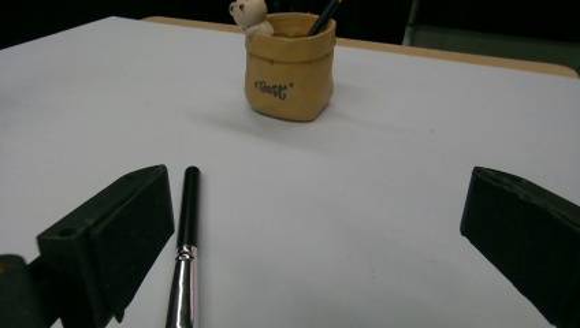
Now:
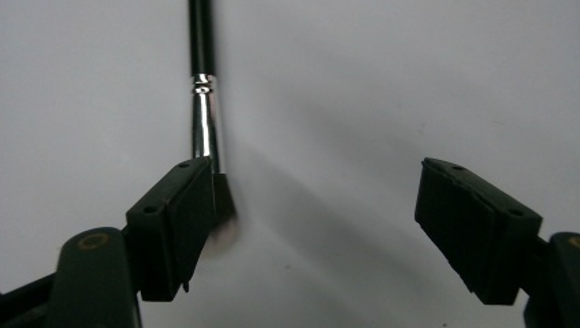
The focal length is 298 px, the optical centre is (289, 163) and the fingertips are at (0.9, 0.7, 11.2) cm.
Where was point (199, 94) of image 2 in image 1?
[181, 261]
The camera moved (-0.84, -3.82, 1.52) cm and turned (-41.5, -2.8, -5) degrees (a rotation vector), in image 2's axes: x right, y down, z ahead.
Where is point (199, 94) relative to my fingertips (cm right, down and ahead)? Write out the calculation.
In image 1: (181, 261)
Lens distortion: small
Without the rotation = (181, 261) rotated by (41.5, 2.8, 5) degrees = (195, 25)
Shift in y = 25 - 94 = -69 px
Pixels from centre = 25 - 163 = -138 px
Depth = (focal length × move down - pixels from centre × move ahead) / shift = (298 × (-3.82) - (-138) × 1.52) / (-69) = (-1138.36 - (-209.76)) / (-69) = -928.6 / (-69) = 13.5 cm
Right of the camera = (x - centre x) × depth / focal length = (199 - 289) × 13.5 / 298 = -4.1 cm
Down from the camera = (y - centre y) × depth / focal length = (94 - 163) × 13.5 / 298 = -3.1 cm
From the fingertips = (right, down, depth) - fingertips = (-4.1, -3.1, 13.5) - (0.9, 0.7, 11.2) = (-5.0, -3.8, 2.3) cm
Between the fingers? no
